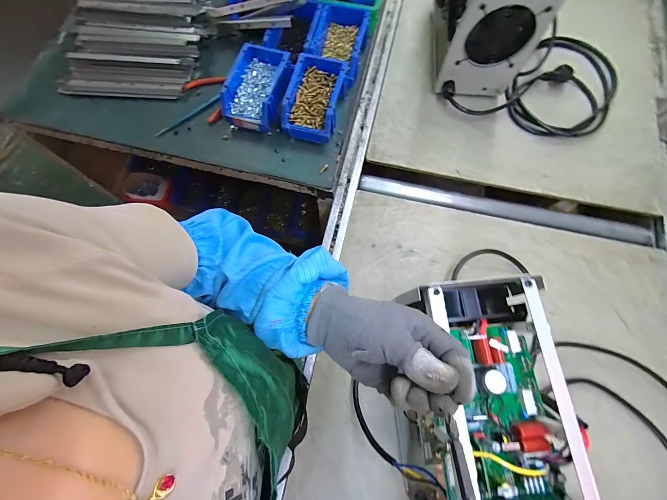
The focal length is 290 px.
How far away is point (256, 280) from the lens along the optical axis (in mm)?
294

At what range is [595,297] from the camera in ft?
1.73

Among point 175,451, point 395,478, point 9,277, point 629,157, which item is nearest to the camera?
point 9,277

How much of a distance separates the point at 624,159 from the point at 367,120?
0.54 m

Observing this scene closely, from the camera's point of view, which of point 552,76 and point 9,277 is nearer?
point 9,277

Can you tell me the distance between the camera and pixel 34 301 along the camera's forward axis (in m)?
0.16

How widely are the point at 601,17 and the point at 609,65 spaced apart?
0.541ft

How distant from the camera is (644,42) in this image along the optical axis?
2.263ft

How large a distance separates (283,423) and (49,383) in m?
0.21

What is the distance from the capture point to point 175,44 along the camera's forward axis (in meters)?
0.65

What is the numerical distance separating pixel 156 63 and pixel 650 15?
1192 millimetres

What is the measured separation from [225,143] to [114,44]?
0.37m

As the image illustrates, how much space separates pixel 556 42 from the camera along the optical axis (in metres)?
0.66

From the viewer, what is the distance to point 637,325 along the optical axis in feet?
1.69

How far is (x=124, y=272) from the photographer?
0.649 ft

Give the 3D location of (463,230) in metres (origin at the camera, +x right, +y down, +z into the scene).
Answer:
(0.254, -0.038, 0.560)

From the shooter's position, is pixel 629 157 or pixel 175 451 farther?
pixel 629 157

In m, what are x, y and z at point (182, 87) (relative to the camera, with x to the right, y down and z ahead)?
(-0.344, -0.371, 0.653)

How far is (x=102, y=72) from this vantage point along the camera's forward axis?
655 millimetres

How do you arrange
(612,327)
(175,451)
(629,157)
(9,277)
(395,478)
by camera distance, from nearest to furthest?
(9,277) < (175,451) < (395,478) < (612,327) < (629,157)

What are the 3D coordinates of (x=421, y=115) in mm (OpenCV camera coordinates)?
(199, -304, 649)

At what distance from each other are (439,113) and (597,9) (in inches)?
20.59

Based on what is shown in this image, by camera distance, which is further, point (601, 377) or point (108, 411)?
point (601, 377)
